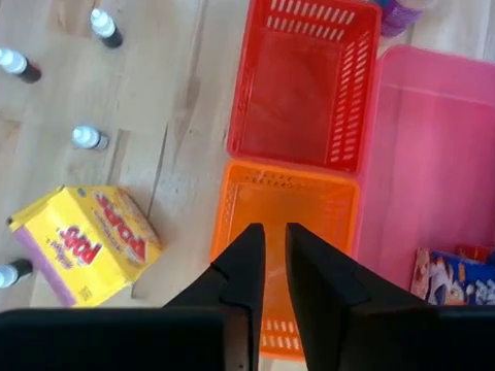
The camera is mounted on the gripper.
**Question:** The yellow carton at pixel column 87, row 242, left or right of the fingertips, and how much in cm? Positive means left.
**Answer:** 10.6

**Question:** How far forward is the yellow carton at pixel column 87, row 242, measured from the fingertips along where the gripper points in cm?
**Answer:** 7.4

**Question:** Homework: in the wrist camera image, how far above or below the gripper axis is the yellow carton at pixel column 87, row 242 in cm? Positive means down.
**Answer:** 4.4

